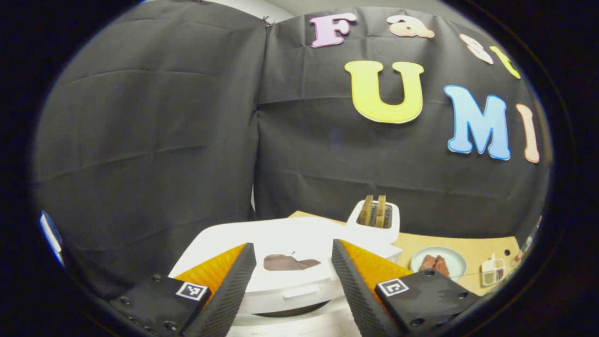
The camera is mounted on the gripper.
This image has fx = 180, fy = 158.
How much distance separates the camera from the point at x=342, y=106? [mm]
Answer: 698 millimetres
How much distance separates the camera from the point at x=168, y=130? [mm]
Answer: 565 millimetres
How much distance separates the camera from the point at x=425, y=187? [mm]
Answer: 562 millimetres
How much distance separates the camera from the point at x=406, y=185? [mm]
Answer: 605 millimetres
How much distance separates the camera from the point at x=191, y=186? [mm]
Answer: 684 millimetres
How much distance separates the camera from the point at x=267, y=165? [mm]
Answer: 946 millimetres
